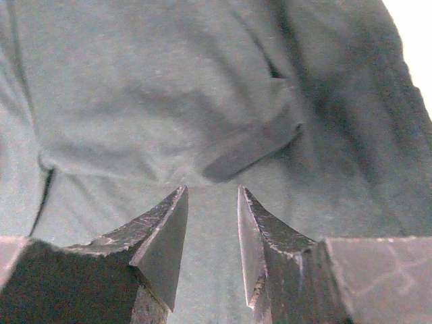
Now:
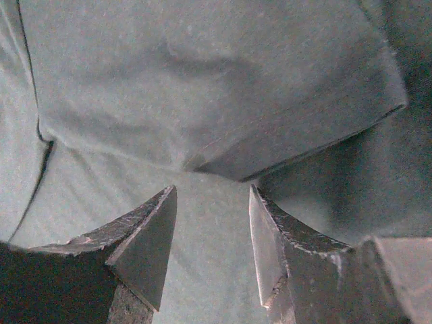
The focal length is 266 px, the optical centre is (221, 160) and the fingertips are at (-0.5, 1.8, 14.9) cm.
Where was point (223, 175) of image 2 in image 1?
[198, 185]
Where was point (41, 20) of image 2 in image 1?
[38, 71]
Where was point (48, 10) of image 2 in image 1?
[44, 63]
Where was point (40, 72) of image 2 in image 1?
[40, 112]
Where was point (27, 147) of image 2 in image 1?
[29, 176]
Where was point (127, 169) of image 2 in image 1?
[120, 188]
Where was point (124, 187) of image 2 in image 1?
[118, 204]
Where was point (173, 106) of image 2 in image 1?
[150, 134]
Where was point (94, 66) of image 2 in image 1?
[85, 105]
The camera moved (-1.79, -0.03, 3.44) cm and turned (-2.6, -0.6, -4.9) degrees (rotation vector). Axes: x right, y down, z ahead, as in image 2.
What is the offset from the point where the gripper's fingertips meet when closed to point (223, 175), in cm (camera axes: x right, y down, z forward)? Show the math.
In image 1: (198, 185)
Lens distortion: small
Without the rotation = (198, 185) rotated by (2.6, 0.6, 4.9) degrees = (199, 171)
Parallax in x = 199 - 223 = -24 px
Pixels from centre = 199 - 221 = -22 px
Depth = (focal length × move right - pixels from centre × move ahead) / parallax = (266 × (-1.79) - (-22) × 3.44) / (-24) = (-476.14 - (-75.68)) / (-24) = -400.46 / (-24) = 16.7 cm
Right of the camera = (x - centre x) × depth / focal length = (223 - 221) × 16.7 / 266 = 0.1 cm
Down from the camera = (y - centre y) × depth / focal length = (175 - 160) × 16.7 / 266 = 0.9 cm
Offset = (right, down, depth) - fingertips = (0.1, 0.9, 16.7) - (-0.5, 1.8, 14.9) = (0.6, -0.9, 1.8) cm
Between the fingers? no
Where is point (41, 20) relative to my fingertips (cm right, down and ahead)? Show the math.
In image 1: (38, 71)
Lens distortion: small
Without the rotation = (38, 71) rotated by (2.6, 0.6, 4.9) degrees = (48, 43)
Parallax in y = 43 - 20 = 23 px
Pixels from centre = 43 - 160 = -117 px
Depth = (focal length × move down - pixels from centre × move ahead) / parallax = (266 × (-0.03) - (-117) × 3.44) / 23 = (-7.98 - (-402.48)) / 23 = 394.5 / 23 = 17.2 cm
Right of the camera ≈ -11.8 cm
Down from the camera ≈ -9.2 cm
Offset = (right, down, depth) - fingertips = (-11.8, -9.2, 17.2) - (-0.5, 1.8, 14.9) = (-11.3, -11.0, 2.3) cm
Between the fingers? no
